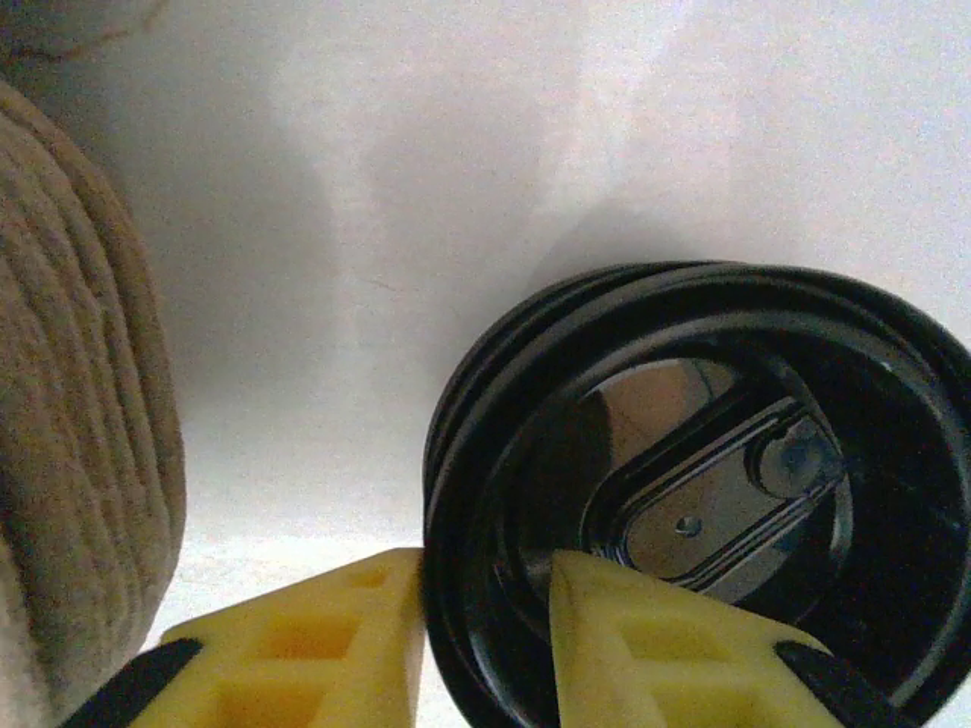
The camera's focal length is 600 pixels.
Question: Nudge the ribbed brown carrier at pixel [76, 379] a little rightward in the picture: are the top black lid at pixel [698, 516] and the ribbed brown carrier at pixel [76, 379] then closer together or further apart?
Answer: Closer together.

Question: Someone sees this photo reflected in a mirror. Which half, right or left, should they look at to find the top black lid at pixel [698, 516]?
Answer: Left.

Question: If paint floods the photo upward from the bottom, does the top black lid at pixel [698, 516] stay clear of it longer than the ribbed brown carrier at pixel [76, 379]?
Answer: No.

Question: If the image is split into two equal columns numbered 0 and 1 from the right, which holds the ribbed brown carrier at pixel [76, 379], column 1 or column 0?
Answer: Column 1.

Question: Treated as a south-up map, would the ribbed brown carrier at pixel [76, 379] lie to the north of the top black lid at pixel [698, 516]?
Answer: No.

